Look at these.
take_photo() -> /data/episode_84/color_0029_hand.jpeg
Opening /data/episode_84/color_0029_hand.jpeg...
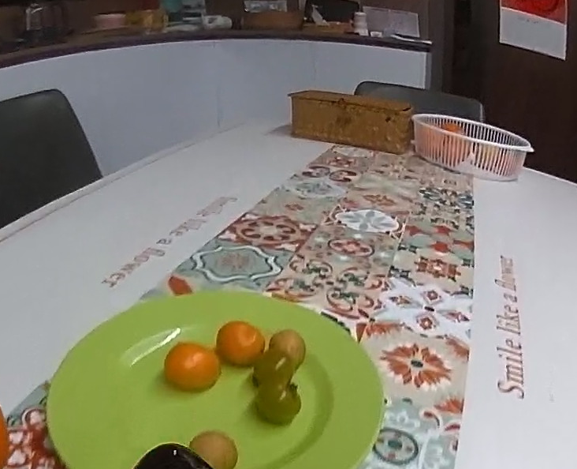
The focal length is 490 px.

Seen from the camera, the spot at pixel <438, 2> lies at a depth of 1909 millimeters.
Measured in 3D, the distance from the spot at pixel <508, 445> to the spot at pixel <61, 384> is 305 millimeters.
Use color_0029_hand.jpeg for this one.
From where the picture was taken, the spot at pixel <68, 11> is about 1600 millimeters away.
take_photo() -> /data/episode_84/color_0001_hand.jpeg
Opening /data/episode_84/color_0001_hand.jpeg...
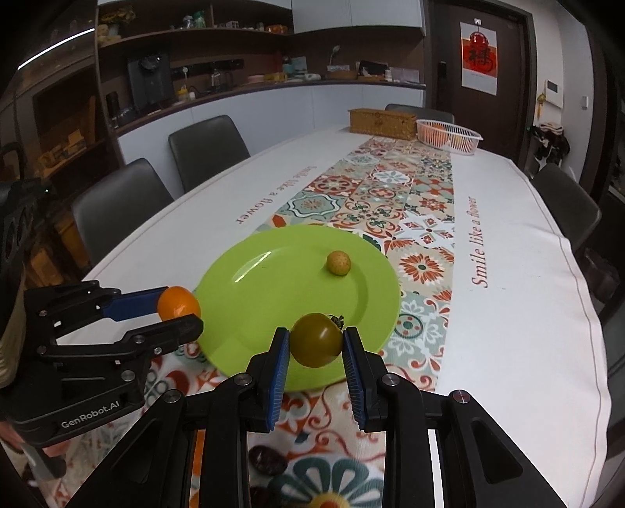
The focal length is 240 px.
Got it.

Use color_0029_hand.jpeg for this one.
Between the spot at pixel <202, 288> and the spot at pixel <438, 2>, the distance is 1983 millimeters.
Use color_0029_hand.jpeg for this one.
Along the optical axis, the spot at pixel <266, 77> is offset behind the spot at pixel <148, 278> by 1539 millimeters.
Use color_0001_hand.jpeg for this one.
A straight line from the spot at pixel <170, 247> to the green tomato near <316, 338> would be 356 millimeters long.
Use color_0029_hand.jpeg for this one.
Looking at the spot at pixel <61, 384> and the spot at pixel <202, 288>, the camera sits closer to the spot at pixel <61, 384>.
